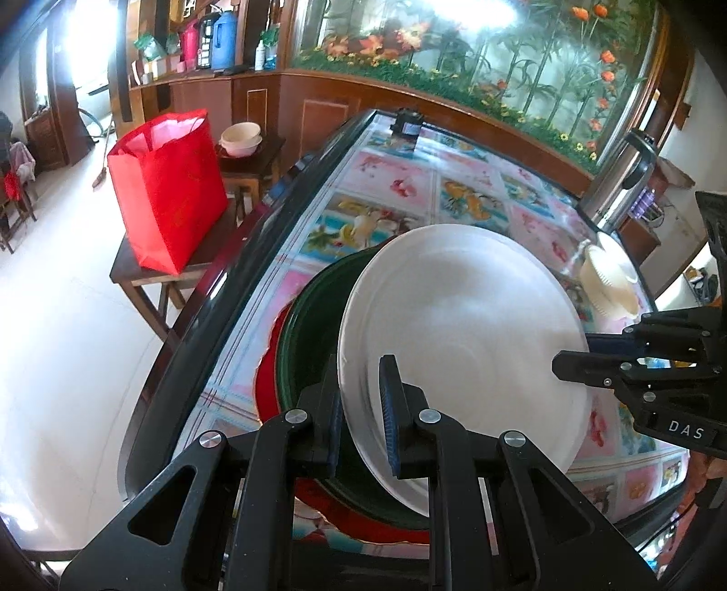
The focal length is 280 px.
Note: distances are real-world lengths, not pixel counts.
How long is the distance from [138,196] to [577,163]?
1.786 m

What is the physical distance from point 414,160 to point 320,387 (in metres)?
0.466

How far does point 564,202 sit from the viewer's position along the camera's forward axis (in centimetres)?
54.5

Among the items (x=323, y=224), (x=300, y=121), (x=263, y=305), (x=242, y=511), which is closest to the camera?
(x=242, y=511)

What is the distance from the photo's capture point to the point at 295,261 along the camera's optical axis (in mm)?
266

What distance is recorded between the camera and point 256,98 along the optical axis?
1.053 meters

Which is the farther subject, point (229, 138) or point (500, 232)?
point (229, 138)

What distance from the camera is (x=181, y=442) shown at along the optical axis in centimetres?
14.8

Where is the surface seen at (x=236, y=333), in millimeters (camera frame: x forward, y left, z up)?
(210, 99, -29)

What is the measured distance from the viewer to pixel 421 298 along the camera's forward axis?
0.505 feet

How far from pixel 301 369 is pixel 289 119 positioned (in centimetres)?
147.5

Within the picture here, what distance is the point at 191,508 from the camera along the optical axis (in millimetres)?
40

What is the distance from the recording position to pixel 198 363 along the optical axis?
7.26 inches

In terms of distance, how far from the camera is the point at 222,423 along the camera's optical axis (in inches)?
6.53

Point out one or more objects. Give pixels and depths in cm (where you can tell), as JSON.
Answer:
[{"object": "red plate", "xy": [268, 387]}, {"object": "red bag", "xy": [168, 191], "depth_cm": 39.7}, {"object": "white plate", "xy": [459, 328], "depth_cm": 16.3}, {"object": "steel thermos", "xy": [627, 177]}, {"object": "cream bowl", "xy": [609, 282]}, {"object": "dark green dish", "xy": [309, 328], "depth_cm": 14.7}]

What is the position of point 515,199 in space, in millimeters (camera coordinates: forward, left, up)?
(459, -300, 189)

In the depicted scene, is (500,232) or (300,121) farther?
(300,121)

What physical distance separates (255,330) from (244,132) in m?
0.931
